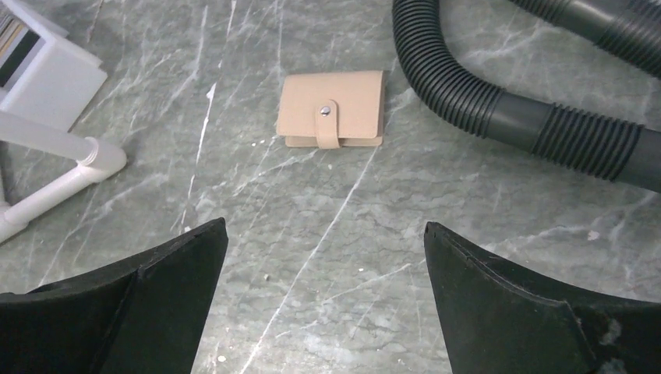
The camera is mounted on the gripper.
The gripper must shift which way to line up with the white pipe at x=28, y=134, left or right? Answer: left
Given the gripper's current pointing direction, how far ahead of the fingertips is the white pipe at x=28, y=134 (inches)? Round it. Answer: 6
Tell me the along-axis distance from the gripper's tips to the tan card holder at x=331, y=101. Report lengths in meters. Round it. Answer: 0.20
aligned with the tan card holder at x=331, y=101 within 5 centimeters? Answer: No.
